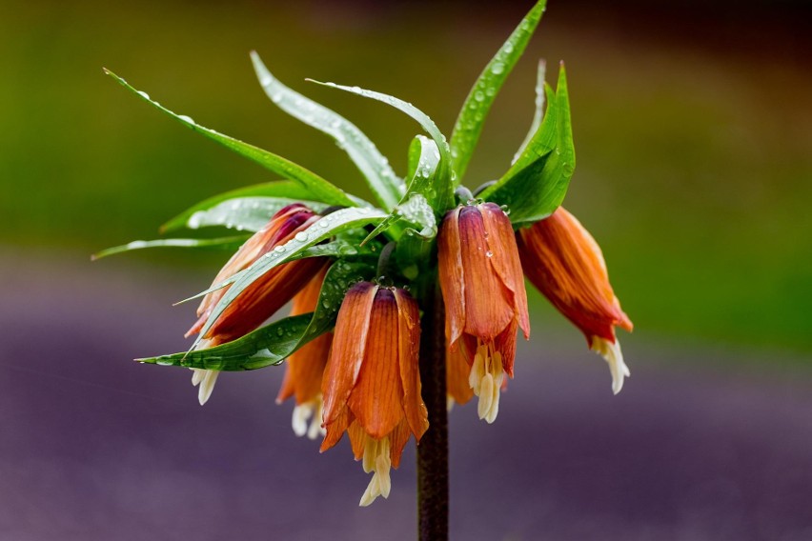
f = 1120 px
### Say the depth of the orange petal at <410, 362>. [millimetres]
Close to 347 mm.

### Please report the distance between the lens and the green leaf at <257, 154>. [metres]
Looks like 0.367 m.

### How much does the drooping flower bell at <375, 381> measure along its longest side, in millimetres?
Maybe 69 mm.

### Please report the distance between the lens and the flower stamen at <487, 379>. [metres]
The camera is 0.352 m from the flower stamen at <487, 379>.

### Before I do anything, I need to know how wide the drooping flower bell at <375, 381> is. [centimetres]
It measures about 3.0 cm.

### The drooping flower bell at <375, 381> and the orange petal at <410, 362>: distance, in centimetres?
Just about 1.3 cm.

